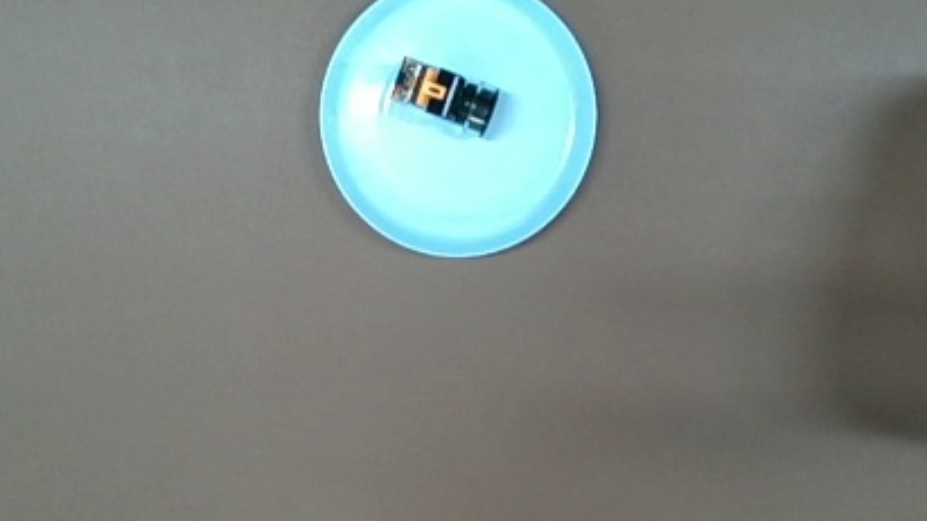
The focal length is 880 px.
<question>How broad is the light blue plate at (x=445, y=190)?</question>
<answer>18.4 centimeters</answer>
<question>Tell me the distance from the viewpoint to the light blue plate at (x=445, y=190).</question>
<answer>60.4 centimeters</answer>
